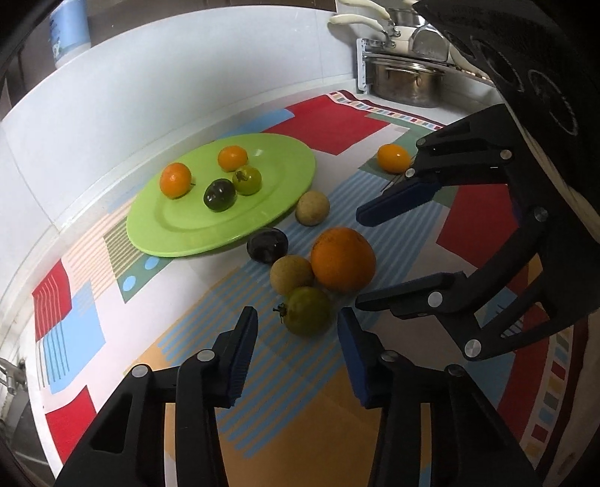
the green plate located at (163, 227) is the destination; in depth from the camera, the tan fruit located at (292, 271) goes farther
The green plate located at (163, 227), as compared with the green fruit located at (305, 311), is found further to the left in the image.
Pushing the green plate located at (163, 227) to the green fruit located at (305, 311) moves it, in depth from the camera, closer
In this photo, the way the green plate located at (163, 227) must go, left or right, to reach the tan fruit located at (292, 271) is right.
To reach the green plate located at (163, 227), the dark fruit located at (267, 245) would have to move horizontally in the image, toward the left.
